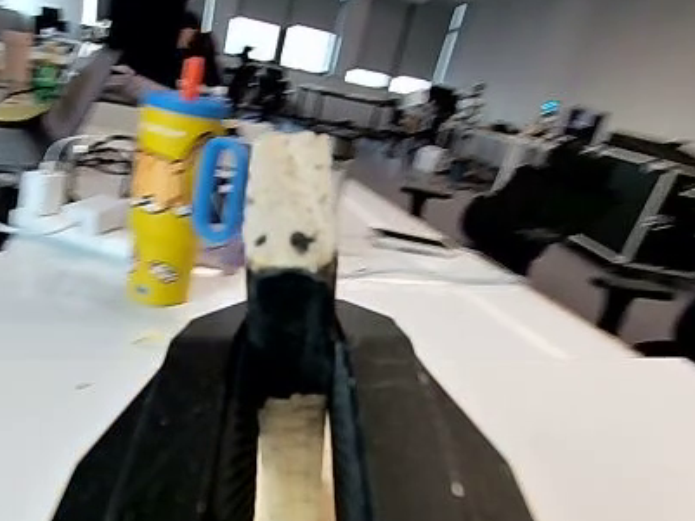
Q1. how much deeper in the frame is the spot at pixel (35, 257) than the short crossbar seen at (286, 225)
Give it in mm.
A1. That's about 495 mm.

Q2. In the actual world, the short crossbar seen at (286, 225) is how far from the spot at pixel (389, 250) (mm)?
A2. It comes to 861 mm.

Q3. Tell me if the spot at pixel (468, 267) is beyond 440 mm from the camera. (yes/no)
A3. Yes

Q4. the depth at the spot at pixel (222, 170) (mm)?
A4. Roughly 527 mm from the viewpoint.

